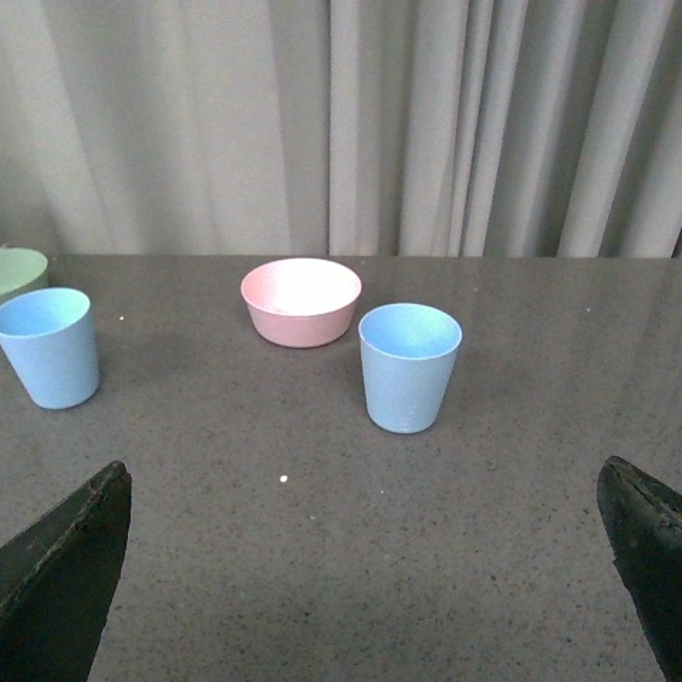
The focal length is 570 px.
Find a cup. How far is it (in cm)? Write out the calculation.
Position in the image: (408, 340)
Endpoints: (409, 303), (409, 432)
Size in pixels = 432 - 303 = 129 px
Actual size ≈ 10.3 cm
Depth = focal length · actual size / size in pixels = 570 · 10.3 / 129 = 45.5 cm
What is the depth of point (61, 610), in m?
0.08
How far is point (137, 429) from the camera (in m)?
0.45
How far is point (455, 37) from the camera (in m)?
0.56
